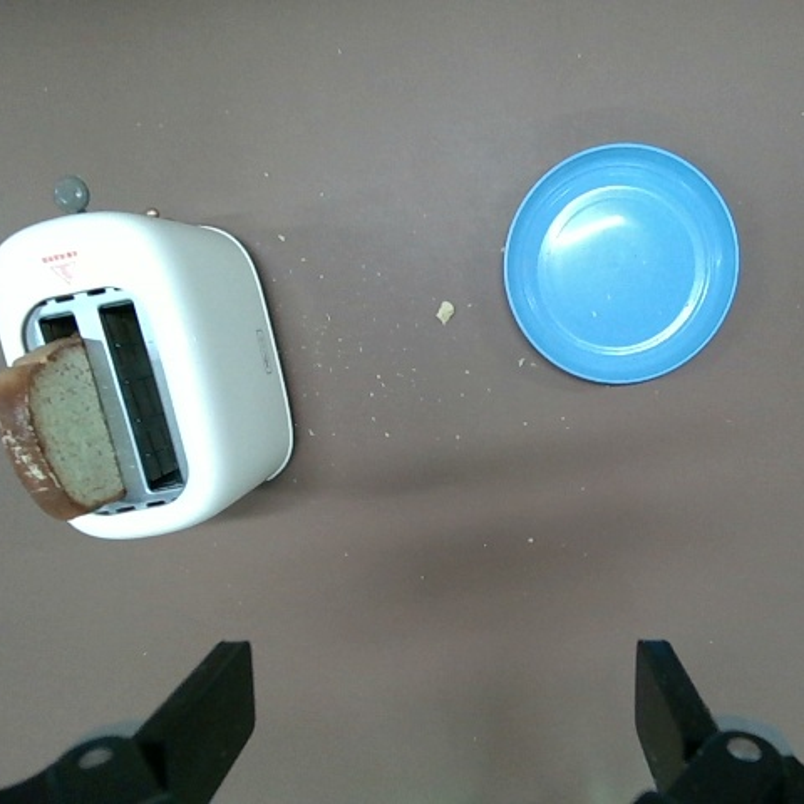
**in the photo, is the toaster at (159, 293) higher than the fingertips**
Yes.

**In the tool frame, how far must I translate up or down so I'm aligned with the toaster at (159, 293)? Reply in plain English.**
Shift 4.5 in up.

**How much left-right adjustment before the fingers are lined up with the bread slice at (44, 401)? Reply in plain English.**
Estimate: 9.9 in to the left.

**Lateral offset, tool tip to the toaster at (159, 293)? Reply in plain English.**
My estimate is 8.1 in to the left.

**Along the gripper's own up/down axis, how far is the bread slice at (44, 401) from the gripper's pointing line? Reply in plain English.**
About 1.9 in up.

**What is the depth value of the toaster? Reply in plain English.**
Close to 16.6 in.

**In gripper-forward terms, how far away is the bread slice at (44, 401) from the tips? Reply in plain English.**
I'd say 8.7 in.

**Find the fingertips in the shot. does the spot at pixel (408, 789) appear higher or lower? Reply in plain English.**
In the shot, the spot at pixel (408, 789) appears lower than the fingertips.

